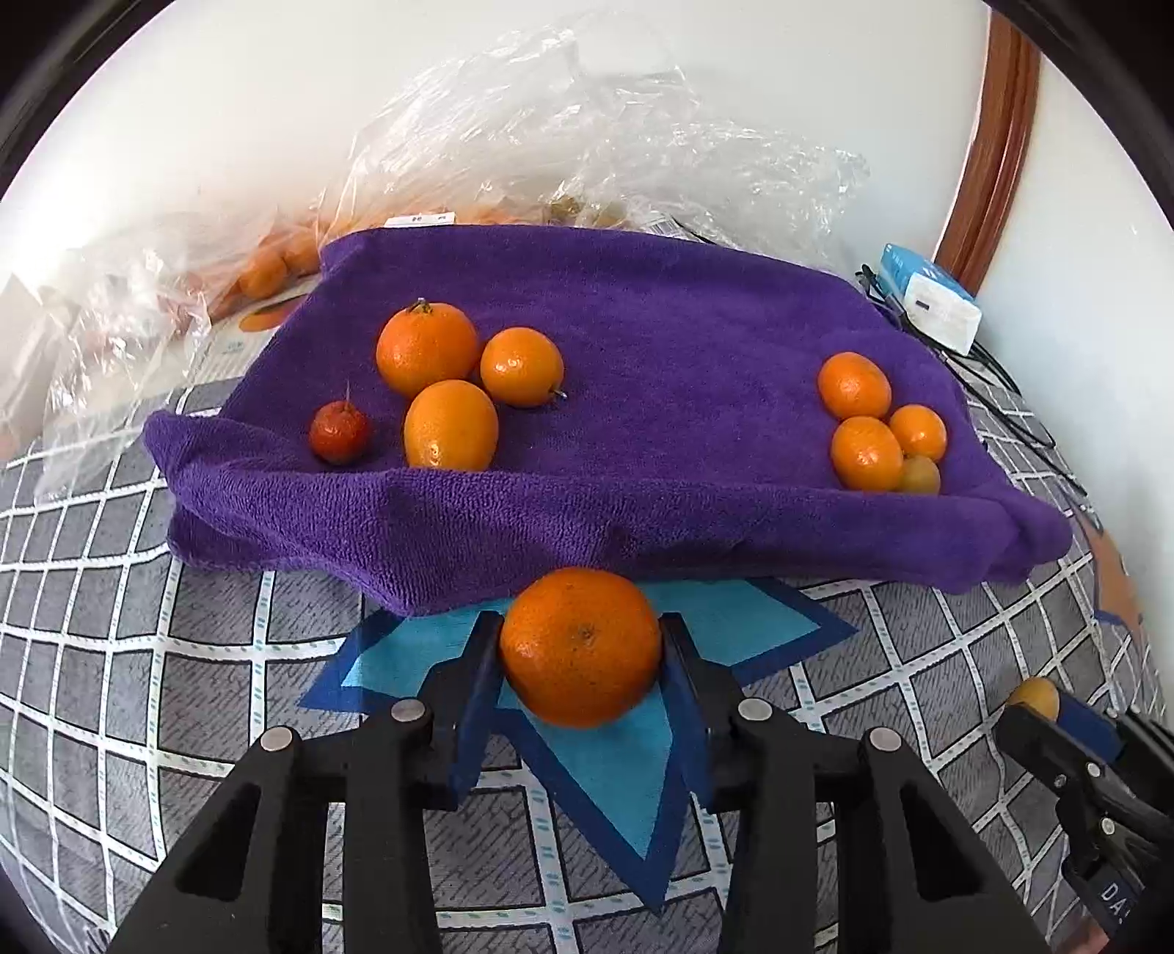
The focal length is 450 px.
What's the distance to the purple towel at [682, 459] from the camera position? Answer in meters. 0.167 meters
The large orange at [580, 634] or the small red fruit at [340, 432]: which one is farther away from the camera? The small red fruit
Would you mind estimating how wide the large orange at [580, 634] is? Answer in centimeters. 3.8 centimeters
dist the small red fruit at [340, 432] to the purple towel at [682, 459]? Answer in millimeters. 125 millimeters
